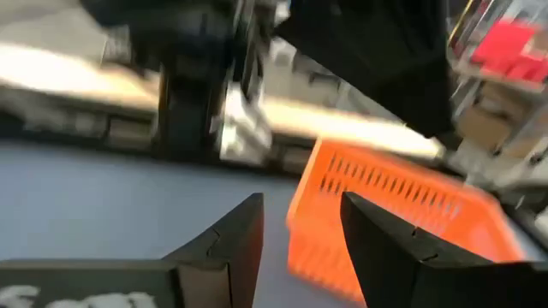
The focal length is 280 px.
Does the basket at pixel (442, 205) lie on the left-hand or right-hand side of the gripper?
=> right
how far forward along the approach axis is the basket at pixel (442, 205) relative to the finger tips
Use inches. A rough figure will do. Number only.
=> 5
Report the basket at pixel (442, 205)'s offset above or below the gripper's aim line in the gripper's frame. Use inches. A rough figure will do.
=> 3 down
